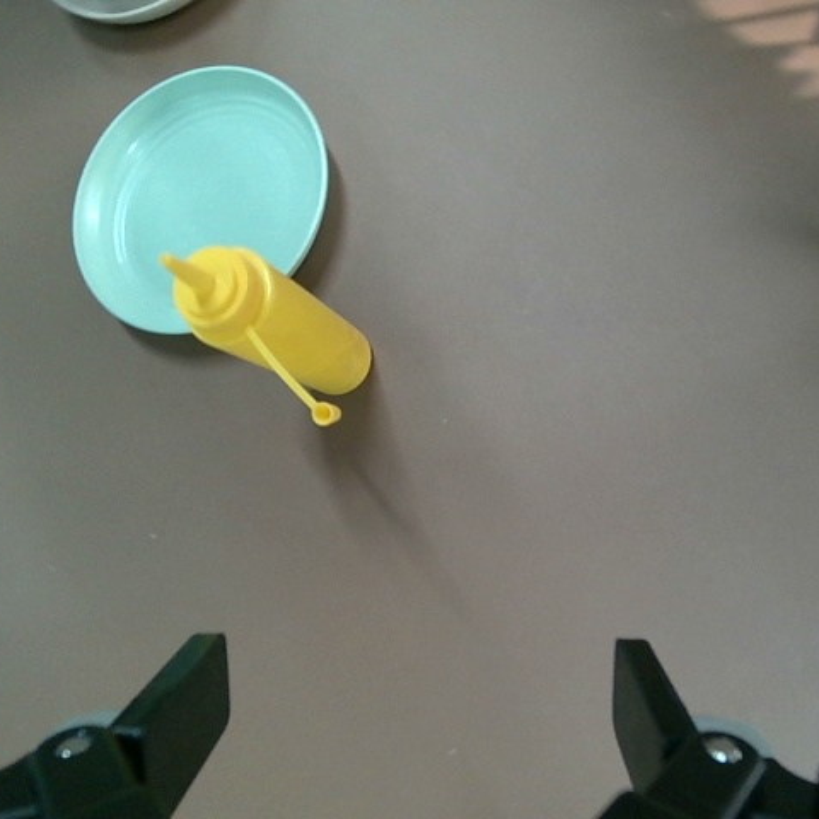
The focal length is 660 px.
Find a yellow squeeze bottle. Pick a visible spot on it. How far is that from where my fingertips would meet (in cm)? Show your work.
Where the fingertips would meet: pixel (426, 652), depth ≈ 16.4 cm
Yellow squeeze bottle: pixel (244, 307), depth ≈ 28.8 cm
Forward = object depth - fingertip depth = 28.8 - 16.4 = 12.4 cm
Right of the fingertips ≈ -8.8 cm
Down from the fingertips ≈ -10.5 cm
Straight-line distance = √(forward² + right² + down²) = √(12.4² + (-8.8)² + (-10.5)²) = 18.5 cm
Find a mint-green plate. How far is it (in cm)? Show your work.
Pixel: (214, 157)
Opposite edges: (78, 261), (317, 126)
Apparent span = √((317 - 78)² + (261 - 126)²) = 274 px
Actual span ≈ 19.8 cm
Distance = focal length · actual span / apparent span = 660 · 19.8 / 274 = 47.7 cm
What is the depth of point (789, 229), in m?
0.390
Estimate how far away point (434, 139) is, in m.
0.451
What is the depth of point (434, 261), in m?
0.436
